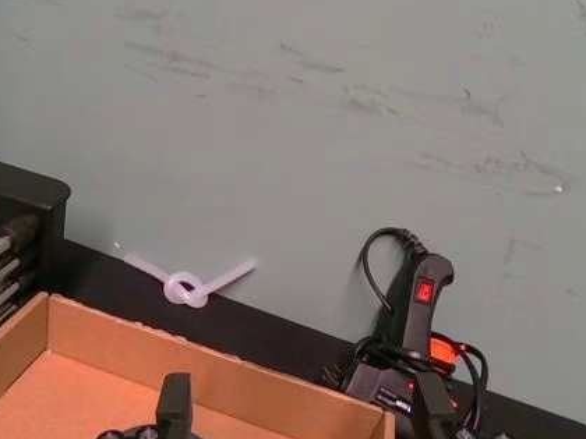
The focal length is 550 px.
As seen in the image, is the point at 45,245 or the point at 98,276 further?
the point at 98,276

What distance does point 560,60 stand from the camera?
27.9 centimetres

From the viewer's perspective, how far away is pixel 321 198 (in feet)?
1.137

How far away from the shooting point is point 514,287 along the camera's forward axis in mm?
337

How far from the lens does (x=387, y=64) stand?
11.89 inches

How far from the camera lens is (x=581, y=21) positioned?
0.883ft

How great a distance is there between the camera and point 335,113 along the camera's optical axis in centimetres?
32.1

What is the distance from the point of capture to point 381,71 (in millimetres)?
304

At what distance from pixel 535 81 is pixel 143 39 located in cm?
22.7

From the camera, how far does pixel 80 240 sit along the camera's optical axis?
41.9 cm

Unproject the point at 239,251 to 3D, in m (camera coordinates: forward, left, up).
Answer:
(0.381, 0.037, -0.022)

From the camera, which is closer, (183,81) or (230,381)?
(230,381)

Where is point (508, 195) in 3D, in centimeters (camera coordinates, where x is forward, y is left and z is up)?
(31.4, -12.3, 1.3)

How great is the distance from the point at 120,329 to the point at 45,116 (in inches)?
6.93

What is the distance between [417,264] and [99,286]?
0.708 ft

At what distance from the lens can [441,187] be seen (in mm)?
323

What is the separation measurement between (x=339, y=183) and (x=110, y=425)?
187 millimetres

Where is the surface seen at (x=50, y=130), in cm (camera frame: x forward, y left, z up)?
(38.4, 17.1, 6.3)

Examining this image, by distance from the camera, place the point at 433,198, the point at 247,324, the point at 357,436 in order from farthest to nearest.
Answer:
1. the point at 247,324
2. the point at 433,198
3. the point at 357,436

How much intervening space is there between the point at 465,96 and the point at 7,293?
10.41 inches

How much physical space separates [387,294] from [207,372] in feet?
0.434

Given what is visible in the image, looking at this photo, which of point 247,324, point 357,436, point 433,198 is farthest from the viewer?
point 247,324

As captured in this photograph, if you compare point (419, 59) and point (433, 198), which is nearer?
point (419, 59)
